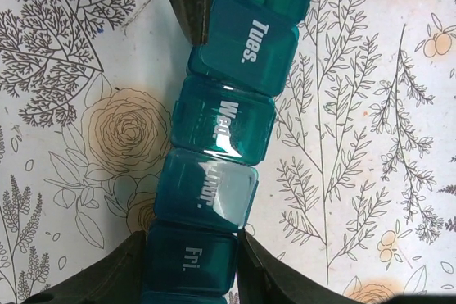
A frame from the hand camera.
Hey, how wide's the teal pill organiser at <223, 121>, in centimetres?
2.7 cm.
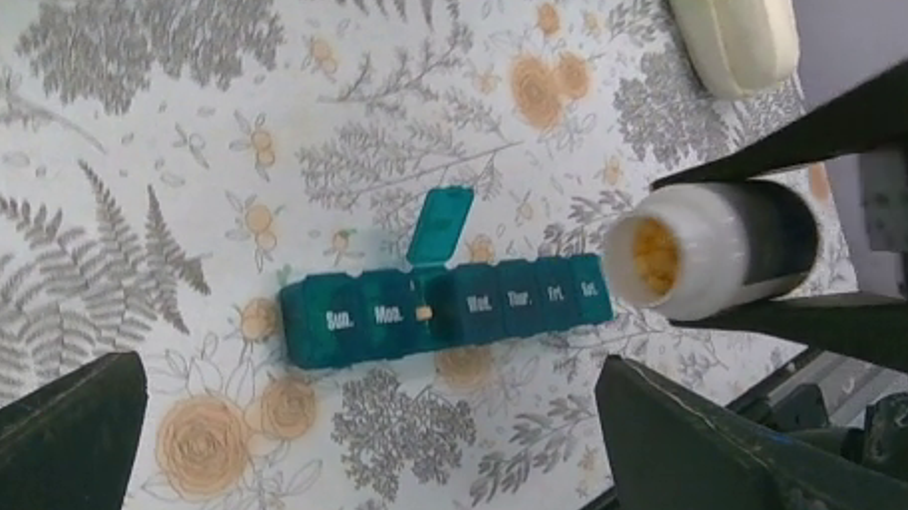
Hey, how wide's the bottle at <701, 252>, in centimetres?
4.6 cm.
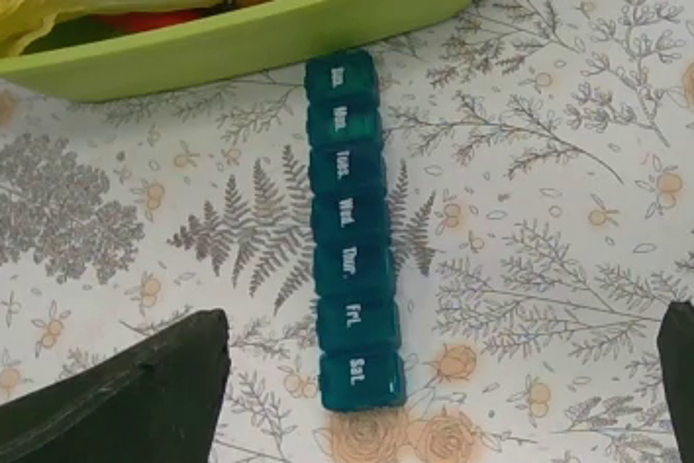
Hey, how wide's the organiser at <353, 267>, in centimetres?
4.0 cm.
